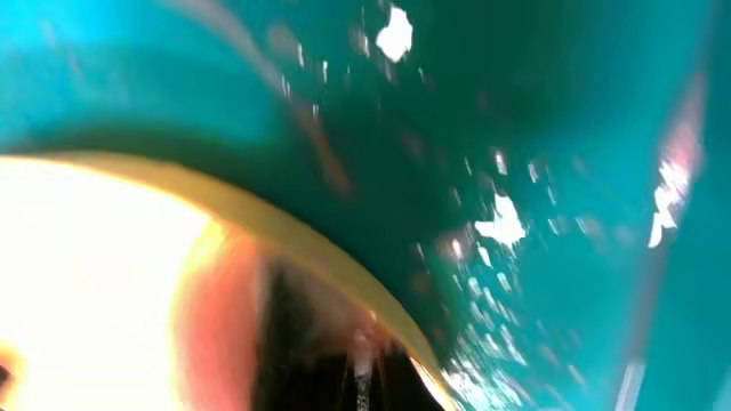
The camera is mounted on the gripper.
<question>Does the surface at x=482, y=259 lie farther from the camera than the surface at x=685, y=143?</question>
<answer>yes</answer>
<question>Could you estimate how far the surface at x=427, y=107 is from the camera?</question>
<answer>7.2 cm</answer>
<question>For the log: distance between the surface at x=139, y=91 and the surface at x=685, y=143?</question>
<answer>11.2 cm</answer>
